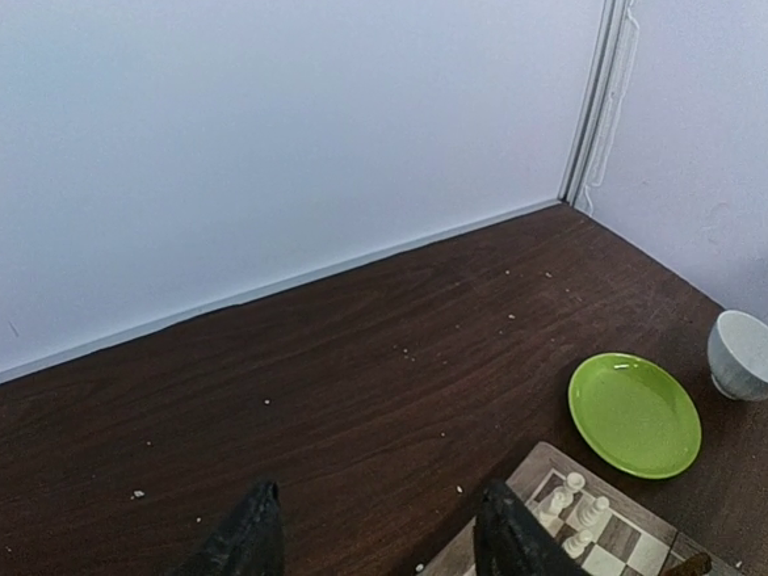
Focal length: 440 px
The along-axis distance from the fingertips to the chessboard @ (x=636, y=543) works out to 3in.
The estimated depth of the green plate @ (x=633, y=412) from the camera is 15in.
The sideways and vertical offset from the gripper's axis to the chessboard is 7in to the right and 8in down.
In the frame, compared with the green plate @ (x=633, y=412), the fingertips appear lower.
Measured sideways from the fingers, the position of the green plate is 10in to the right.
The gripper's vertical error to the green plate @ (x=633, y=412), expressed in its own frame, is 7in down.
